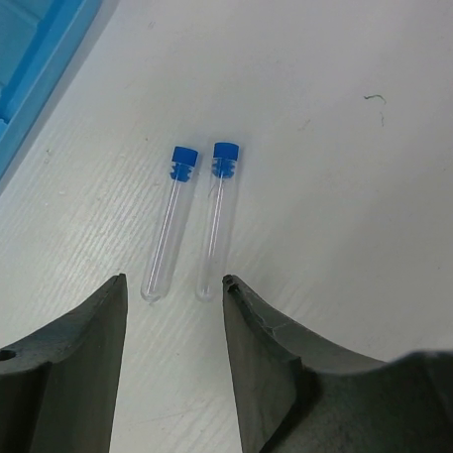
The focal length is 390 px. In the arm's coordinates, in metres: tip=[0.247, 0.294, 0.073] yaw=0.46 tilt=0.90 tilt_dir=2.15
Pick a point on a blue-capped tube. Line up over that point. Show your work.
Blue-capped tube: pixel (158, 275)
Going straight down, the gripper lands at: (192, 270)
Error right in the image: about -0.019 m
Error up in the image: about -0.003 m
Image right, in the arm's axes = (cos(yaw), sin(yaw)) = (cos(0.46), sin(0.46)) = (0.896, 0.444)
Image up, in the arm's axes = (-sin(yaw), cos(yaw)) = (-0.444, 0.896)
Move = error right * image right + error up * image up = -0.019 * (0.896, 0.444) + (-0.003) * (-0.444, 0.896) = (-0.016, -0.011) m
Goal = tip + move = (0.247, 0.294) + (-0.016, -0.011) = (0.231, 0.283) m
Length of the move = sqrt((-0.016)^2 + (-0.011)^2) = 0.019 m
Lined up before moving (within 0.02 m)? 0.019 < 0.02, so yes
